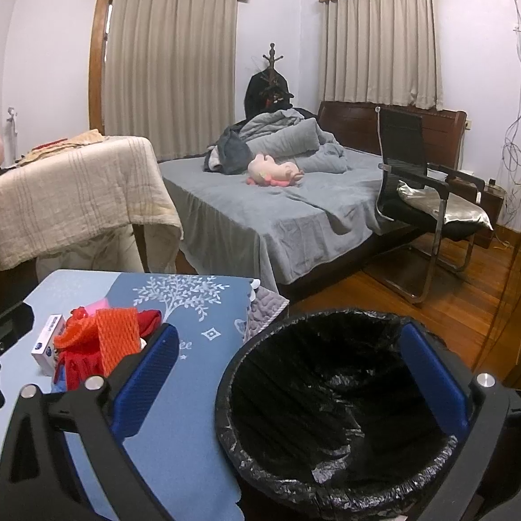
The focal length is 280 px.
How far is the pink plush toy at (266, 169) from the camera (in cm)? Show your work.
True size: about 30.2 cm
Edges: (247, 168), (303, 173)
Size in pixels = sqrt((303 - 247)^2 + (173 - 168)^2) = 56 px
Depth = focal length * true size / size in pixels = 280 * 30.2 / 56 = 151.0 cm
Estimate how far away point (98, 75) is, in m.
1.768
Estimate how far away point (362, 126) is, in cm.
275.3
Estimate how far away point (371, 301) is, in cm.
131.9
